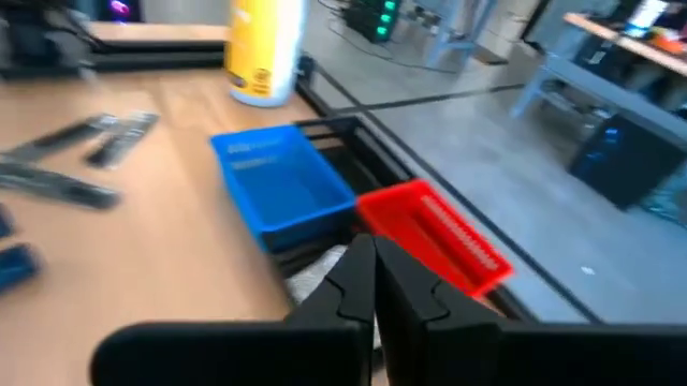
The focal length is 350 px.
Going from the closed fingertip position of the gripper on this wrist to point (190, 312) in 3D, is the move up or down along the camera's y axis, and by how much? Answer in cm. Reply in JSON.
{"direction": "down", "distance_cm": 8.9}

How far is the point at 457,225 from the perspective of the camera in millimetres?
413

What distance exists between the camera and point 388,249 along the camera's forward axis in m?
0.093

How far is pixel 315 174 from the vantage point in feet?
1.420

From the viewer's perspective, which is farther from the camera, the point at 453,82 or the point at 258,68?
the point at 453,82

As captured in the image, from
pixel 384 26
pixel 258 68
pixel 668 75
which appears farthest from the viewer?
pixel 384 26

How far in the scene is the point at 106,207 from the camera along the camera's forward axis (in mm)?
367

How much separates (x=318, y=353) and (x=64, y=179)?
45.5 cm

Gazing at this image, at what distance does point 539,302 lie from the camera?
1510mm

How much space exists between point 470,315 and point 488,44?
16.437 ft

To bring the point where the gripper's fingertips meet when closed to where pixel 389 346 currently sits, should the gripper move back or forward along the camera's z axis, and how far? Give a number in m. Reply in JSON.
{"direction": "back", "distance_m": 0.026}

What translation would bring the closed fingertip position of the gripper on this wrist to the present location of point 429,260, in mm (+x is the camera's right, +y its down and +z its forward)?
(96, 64, 311)

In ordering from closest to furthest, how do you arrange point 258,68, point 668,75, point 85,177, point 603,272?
point 85,177 < point 258,68 < point 603,272 < point 668,75

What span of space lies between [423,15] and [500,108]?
1.423 m

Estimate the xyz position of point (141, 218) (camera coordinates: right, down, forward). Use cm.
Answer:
(-21.2, 2.8, 36.8)

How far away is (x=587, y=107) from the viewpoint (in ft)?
9.385

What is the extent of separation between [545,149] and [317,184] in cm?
272.3

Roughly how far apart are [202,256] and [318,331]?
35.1 cm

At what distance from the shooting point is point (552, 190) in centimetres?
222.6

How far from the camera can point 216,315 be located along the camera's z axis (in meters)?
0.313

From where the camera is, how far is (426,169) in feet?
6.716

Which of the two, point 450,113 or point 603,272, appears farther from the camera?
point 450,113

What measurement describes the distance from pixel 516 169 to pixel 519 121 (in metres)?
0.796

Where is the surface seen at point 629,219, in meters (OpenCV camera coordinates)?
(1.825, 0.176, 2.187)

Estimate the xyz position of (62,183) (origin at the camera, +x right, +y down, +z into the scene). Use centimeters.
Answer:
(-29.9, -0.8, 37.2)

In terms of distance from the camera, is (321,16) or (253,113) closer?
(253,113)

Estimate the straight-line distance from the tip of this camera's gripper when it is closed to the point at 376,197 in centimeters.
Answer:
29.5
